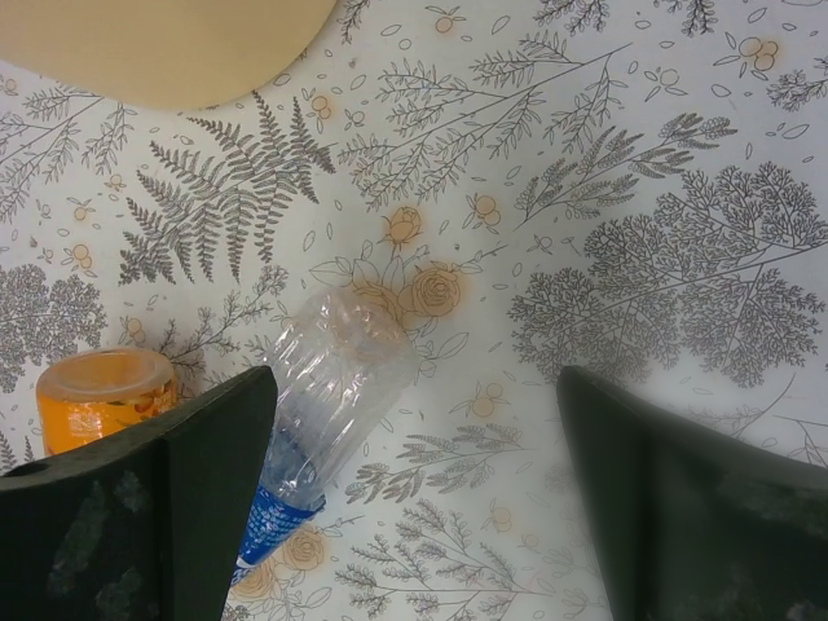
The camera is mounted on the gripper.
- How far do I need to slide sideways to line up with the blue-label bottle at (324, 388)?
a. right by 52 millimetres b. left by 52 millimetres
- b.
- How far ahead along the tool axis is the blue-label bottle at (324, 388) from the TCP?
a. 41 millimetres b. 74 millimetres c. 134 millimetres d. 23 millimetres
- b.
